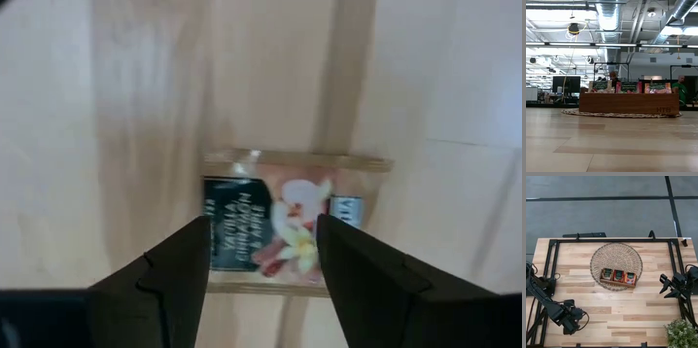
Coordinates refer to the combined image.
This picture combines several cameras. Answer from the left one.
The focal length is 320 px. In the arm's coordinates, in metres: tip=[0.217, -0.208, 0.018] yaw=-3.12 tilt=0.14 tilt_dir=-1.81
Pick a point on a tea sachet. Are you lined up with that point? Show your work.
Tea sachet: at (281, 232)
Going straight down, the gripper lands at: (258, 205)
Offset right in the picture: about 0.011 m
Offset up in the picture: about -0.012 m
Picture right, in the arm's axes = (cos(yaw), sin(yaw)) = (cos(-3.12), sin(-3.12)) = (-1.000, -0.022)
Picture up, in the arm's axes = (-sin(yaw), cos(yaw)) = (0.022, -1.000)
Move = offset right * picture right + offset up * picture up = 0.011 * (-1.000, -0.022) + (-0.012) * (0.022, -1.000) = (-0.011, 0.012) m
Goal = tip + move = (0.217, -0.208) + (-0.011, 0.012) = (0.206, -0.196) m
Distance to move = sqrt((-0.011)^2 + 0.012^2) = 0.016 m
Lined up (within 0.02 m)? 0.016 < 0.02, so yes
